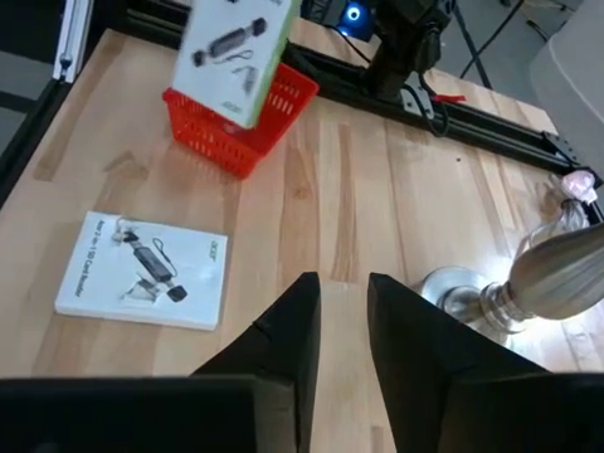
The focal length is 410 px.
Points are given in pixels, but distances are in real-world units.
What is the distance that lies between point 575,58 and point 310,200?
29.7cm

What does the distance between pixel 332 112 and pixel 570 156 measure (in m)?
0.435

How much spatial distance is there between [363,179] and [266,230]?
0.512 ft

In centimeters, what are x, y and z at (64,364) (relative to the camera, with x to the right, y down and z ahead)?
(-16.5, 9.6, 28.7)

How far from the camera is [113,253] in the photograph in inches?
12.81

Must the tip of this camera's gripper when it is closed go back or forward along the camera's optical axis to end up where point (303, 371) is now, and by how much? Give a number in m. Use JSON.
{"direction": "back", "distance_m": 0.048}

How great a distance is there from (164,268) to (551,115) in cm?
28.4

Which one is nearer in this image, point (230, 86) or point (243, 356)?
point (243, 356)

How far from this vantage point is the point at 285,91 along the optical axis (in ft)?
1.562

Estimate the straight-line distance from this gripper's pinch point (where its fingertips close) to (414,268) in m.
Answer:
0.358

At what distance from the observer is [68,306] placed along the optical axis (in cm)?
29.6

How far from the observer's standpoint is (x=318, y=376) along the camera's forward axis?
0.344 m

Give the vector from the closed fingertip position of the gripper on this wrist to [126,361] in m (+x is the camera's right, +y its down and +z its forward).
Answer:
(-0.142, 0.080, 0.192)

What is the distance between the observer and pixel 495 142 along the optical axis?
0.633 metres

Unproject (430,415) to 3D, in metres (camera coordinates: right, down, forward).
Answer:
(0.022, 0.032, 0.068)

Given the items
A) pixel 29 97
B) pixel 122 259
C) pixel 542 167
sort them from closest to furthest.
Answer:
1. pixel 122 259
2. pixel 542 167
3. pixel 29 97

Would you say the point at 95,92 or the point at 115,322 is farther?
the point at 95,92

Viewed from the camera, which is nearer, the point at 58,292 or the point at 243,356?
the point at 243,356

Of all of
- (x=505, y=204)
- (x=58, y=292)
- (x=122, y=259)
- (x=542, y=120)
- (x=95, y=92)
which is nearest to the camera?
(x=58, y=292)

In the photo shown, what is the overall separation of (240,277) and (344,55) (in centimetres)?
41.7

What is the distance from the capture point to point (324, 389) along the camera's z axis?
339mm

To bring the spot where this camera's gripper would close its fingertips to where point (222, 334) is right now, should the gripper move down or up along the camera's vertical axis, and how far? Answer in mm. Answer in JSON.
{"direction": "down", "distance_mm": 69}

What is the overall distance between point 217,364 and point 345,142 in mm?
487

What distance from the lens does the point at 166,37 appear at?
504 millimetres

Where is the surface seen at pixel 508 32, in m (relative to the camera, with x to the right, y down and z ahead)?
(1.732, -1.626, 3.346)

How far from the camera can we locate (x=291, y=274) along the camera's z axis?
390 millimetres

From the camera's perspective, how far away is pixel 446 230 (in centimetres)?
50.1
